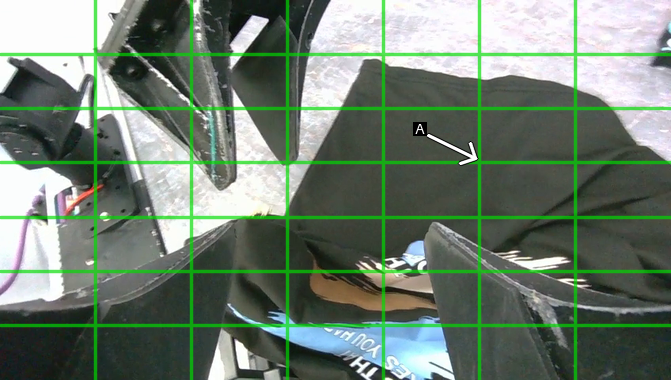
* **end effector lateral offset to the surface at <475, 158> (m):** right: 0.144
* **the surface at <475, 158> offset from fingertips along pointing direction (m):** 0.161
